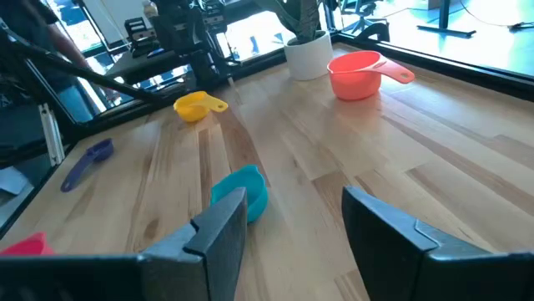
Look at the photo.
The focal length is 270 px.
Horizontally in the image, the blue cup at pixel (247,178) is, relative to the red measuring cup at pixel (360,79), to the left.
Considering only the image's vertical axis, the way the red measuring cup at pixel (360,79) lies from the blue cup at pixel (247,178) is up.
